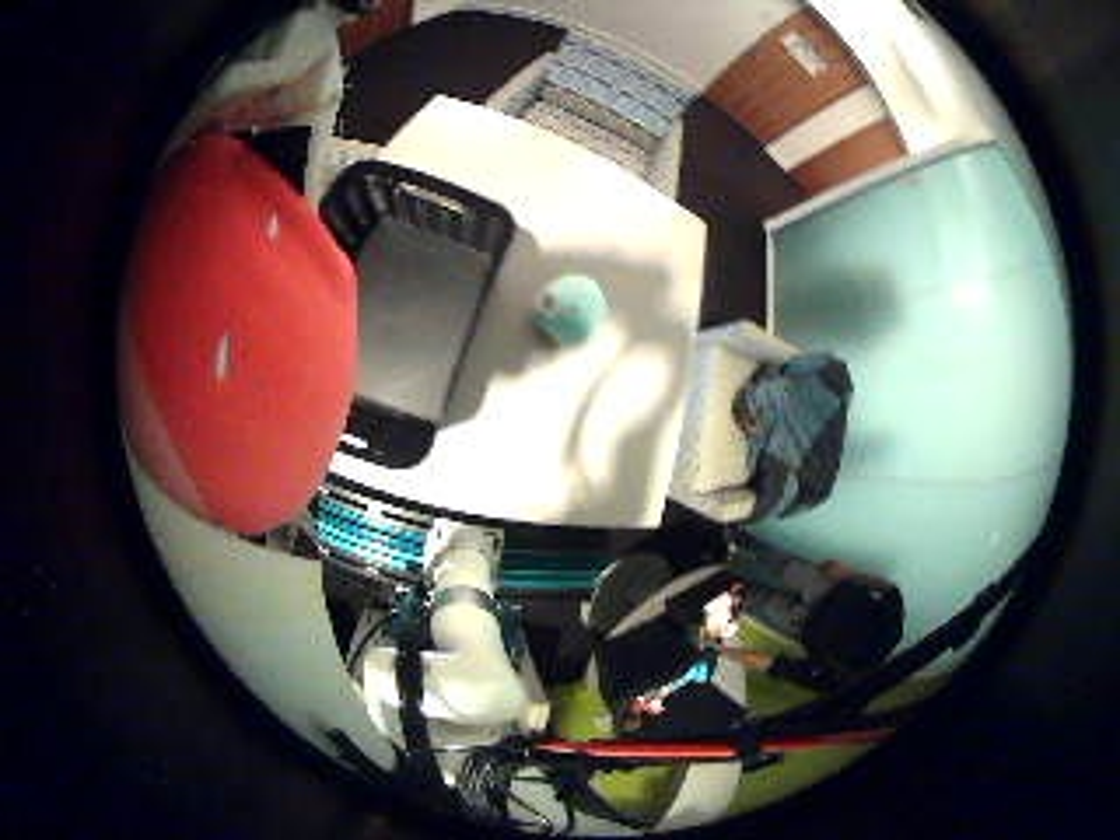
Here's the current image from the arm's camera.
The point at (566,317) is 9.0 cm above the table.
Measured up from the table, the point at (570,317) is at 9.2 cm.
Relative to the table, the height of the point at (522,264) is 0.0 cm.
